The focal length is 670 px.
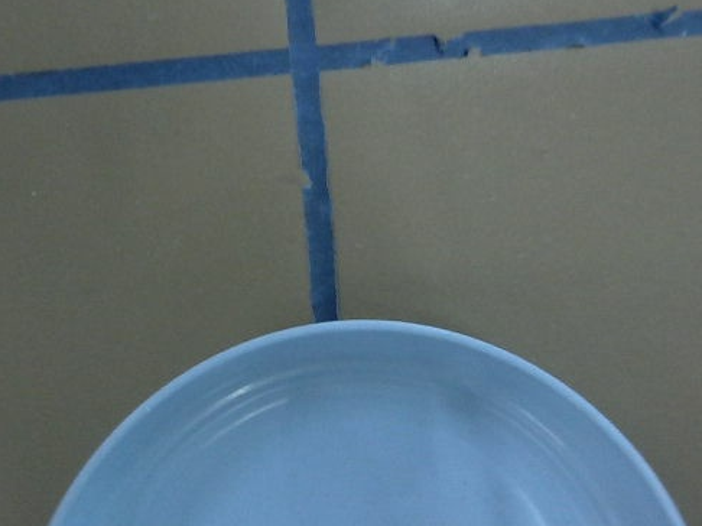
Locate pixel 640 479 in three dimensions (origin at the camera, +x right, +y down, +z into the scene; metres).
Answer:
(0.082, 0.062, 0.194)

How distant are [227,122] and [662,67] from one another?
0.154 metres

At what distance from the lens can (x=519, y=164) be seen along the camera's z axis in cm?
23.2

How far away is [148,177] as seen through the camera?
228 millimetres

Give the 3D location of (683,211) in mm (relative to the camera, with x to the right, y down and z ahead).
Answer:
(113, -17, 232)

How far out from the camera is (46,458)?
21.3cm

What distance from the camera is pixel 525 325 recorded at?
8.85 inches

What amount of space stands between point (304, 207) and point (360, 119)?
0.037 meters

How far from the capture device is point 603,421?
19.6cm

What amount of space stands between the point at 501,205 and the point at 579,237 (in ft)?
0.092

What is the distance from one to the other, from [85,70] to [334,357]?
5.30 inches

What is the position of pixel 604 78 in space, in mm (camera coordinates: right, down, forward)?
(89, -65, 238)

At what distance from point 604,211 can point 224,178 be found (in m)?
0.130

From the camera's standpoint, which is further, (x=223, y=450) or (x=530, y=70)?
(x=530, y=70)

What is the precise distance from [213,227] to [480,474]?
119mm

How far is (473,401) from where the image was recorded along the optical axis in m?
0.211

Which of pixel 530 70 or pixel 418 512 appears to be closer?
pixel 418 512

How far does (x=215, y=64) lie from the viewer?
0.769 ft

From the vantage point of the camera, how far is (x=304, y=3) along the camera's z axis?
0.239m

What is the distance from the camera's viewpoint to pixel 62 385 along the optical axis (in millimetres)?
217

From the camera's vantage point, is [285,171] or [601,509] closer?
[601,509]
